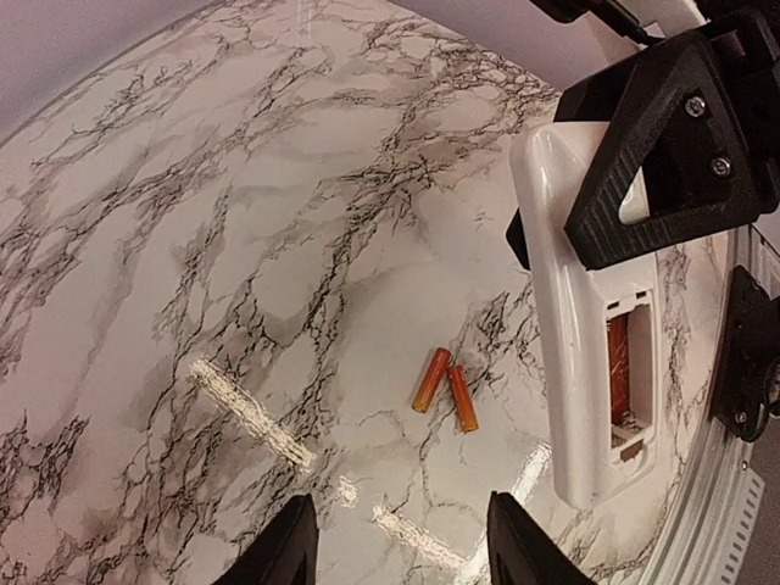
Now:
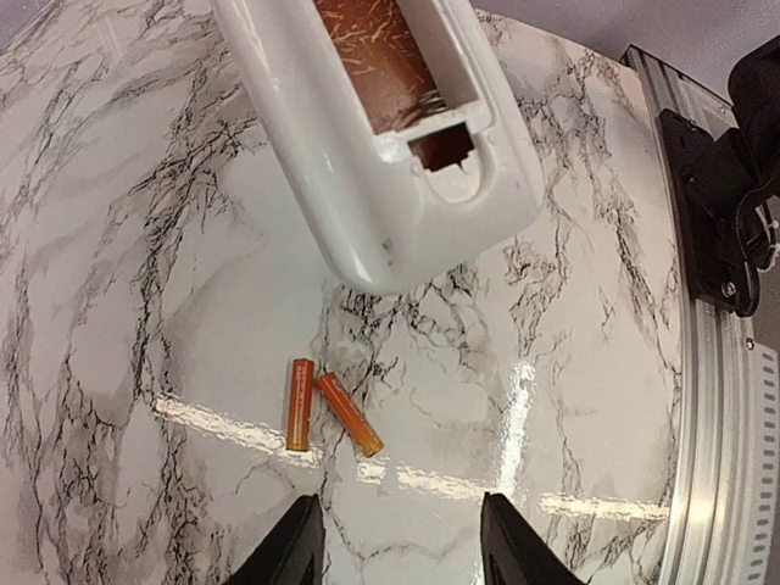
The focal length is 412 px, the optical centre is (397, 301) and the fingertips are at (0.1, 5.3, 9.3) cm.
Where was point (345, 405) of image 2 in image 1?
[463, 391]
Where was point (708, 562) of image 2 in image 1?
out of view
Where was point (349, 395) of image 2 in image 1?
[466, 386]
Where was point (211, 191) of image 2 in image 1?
[405, 207]
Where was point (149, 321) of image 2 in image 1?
[333, 279]
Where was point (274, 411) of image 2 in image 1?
[410, 378]
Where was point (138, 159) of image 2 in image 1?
[350, 156]
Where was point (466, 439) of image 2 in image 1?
[529, 446]
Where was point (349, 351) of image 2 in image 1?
[473, 357]
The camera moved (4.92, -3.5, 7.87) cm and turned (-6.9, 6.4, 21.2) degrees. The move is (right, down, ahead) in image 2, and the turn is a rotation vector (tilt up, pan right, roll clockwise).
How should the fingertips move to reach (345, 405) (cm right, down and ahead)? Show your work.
Match in image 1: (463, 391)
Lens distortion: small
Corrected for the turn = (463, 391) rotated by (6.9, -6.4, -21.2) degrees = (435, 320)
Parallax in x = 435 − 345 = 90 px
Pixels from centre = 435 − 397 = 38 px
Depth = (focal length × move right − pixels from centre × move ahead) / parallax = (412 × 4.92 − 38 × 7.87) / 90 = (2027.04 − 299.06) / 90 = 1727.98 / 90 = 19.2 cm
Right of the camera ≈ -2.5 cm
Down from the camera ≈ 5.0 cm
From the fingertips = (right, down, depth) − fingertips = (-2.5, 5.0, 19.2) − (0.1, 5.3, 9.3) = (-2.6, -0.3, 9.9) cm
Between the fingers? no
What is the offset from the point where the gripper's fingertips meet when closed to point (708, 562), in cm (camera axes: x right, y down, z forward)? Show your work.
Match in image 1: out of view, so can't triangulate
Estimated depth ≈ 17.8 cm
Right of the camera ≈ 20.4 cm
Down from the camera ≈ 17.1 cm
From the fingertips = (right, down, depth) − fingertips = (20.4, 17.1, 17.8) − (0.1, 5.3, 9.3) = (20.3, 11.8, 8.5) cm
Between the fingers? no
